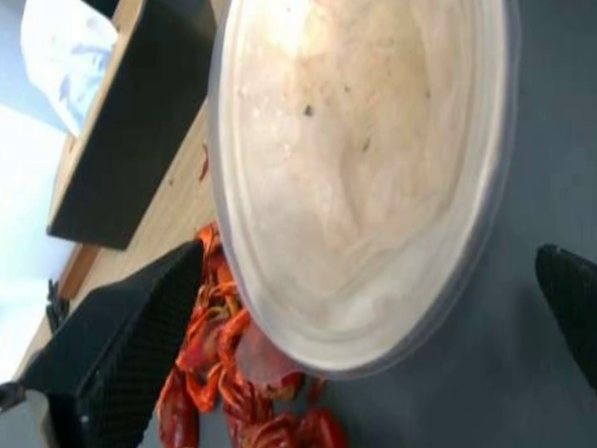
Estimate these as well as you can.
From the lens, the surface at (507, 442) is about 14 cm away.
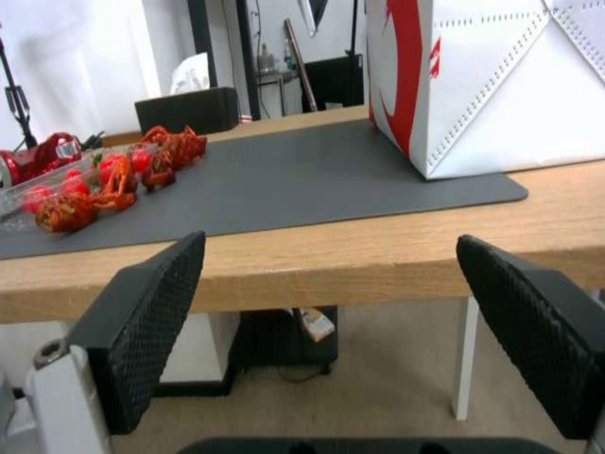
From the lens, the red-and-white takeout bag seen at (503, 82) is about 24 cm away.
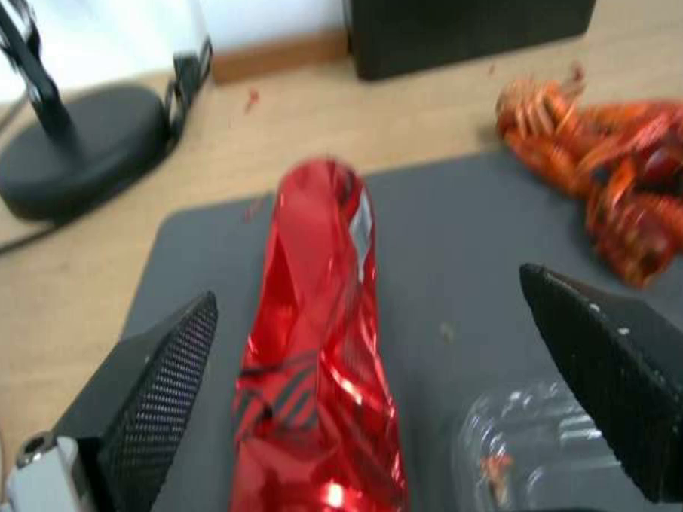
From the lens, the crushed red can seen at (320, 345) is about 15 cm away.
